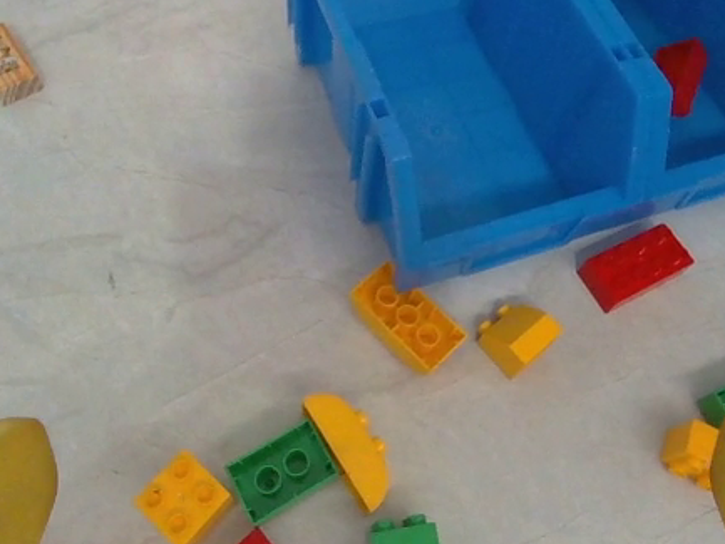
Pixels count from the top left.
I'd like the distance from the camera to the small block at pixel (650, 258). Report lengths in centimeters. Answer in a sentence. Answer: I'd say 40.7 centimeters.
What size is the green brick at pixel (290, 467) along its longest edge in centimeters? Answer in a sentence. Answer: I'd say 4.8 centimeters.
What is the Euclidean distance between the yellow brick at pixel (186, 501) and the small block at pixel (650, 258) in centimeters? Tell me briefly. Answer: approx 29.7 centimeters
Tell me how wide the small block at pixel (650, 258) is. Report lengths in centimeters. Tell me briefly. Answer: Approximately 3.1 centimeters.
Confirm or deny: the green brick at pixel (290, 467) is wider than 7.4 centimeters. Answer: No
